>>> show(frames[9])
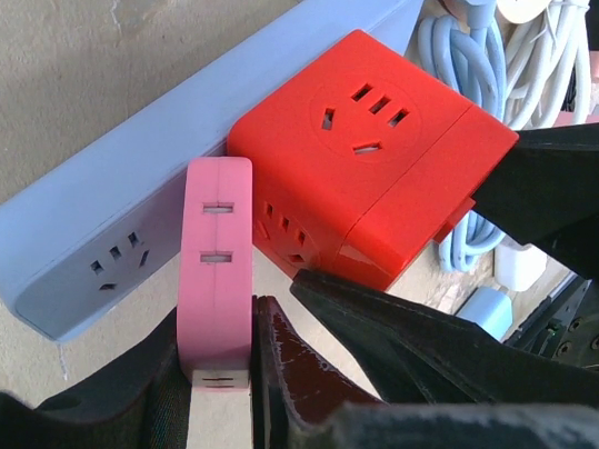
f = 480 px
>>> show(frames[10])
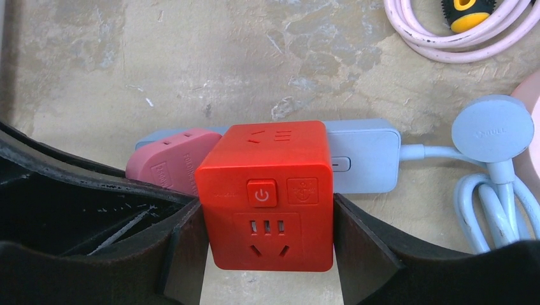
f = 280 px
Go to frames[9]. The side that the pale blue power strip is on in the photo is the left.
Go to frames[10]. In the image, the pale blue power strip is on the right.
